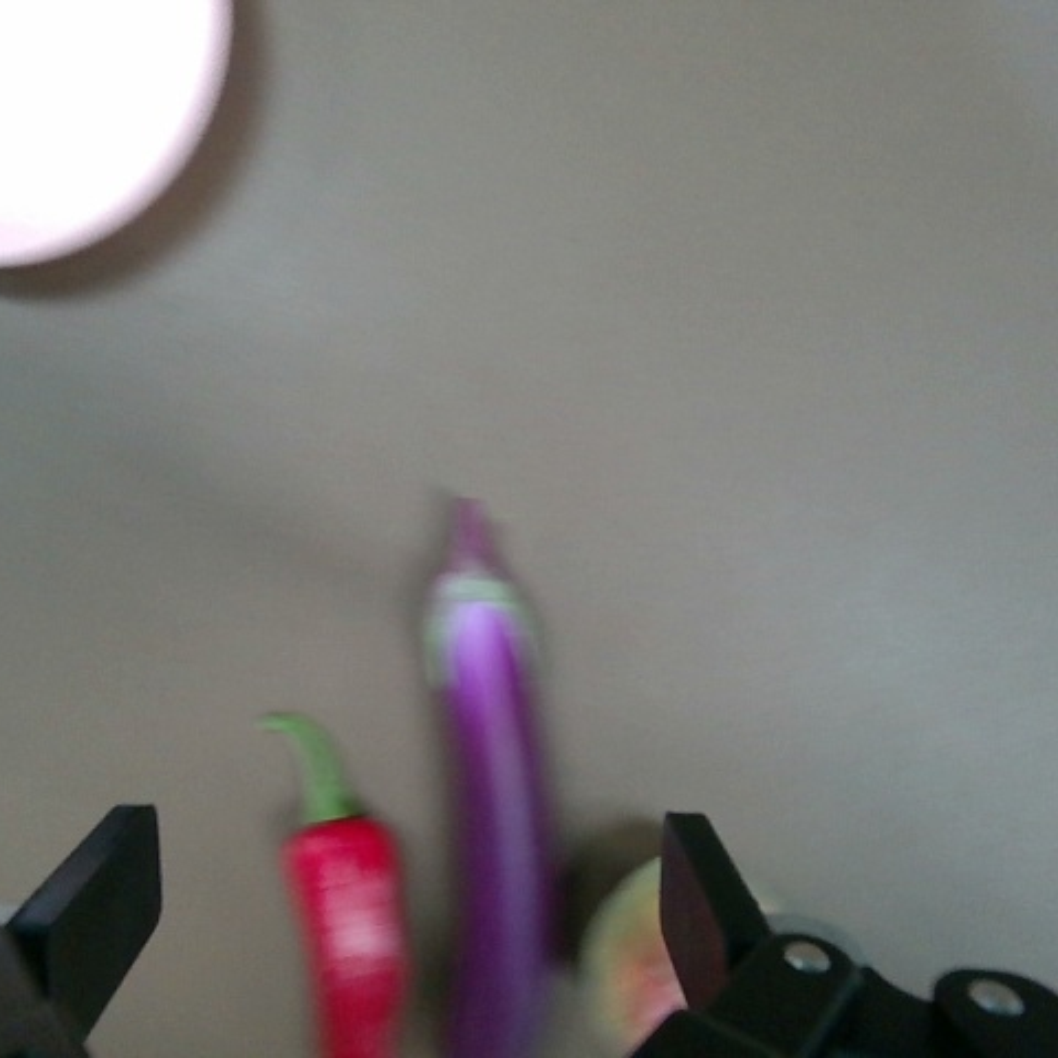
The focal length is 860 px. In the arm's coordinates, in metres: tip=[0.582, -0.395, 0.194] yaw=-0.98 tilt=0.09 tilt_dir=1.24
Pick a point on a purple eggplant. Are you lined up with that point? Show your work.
Purple eggplant: pixel (481, 651)
Where the gripper would land: (461, 694)
Error right in the picture ≈ 0.008 m
Error up in the picture ≈ 0.017 m
Picture right, in the arm's axes = (cos(yaw), sin(yaw)) = (cos(-0.98), sin(-0.98)) = (0.557, -0.830)
Picture up, in the arm's axes = (-sin(yaw), cos(yaw)) = (0.830, 0.557)
Move = error right * picture right + error up * picture up = 0.008 * (0.557, -0.830) + 0.017 * (0.830, 0.557) = (0.019, 0.003) m
Goal = tip + move = (0.582, -0.395) + (0.019, 0.003) = (0.601, -0.392) m
Length of the move = sqrt(0.019^2 + 0.003^2) = 0.019 m
Lined up (within 0.02 m)? 0.019 < 0.02, so yes
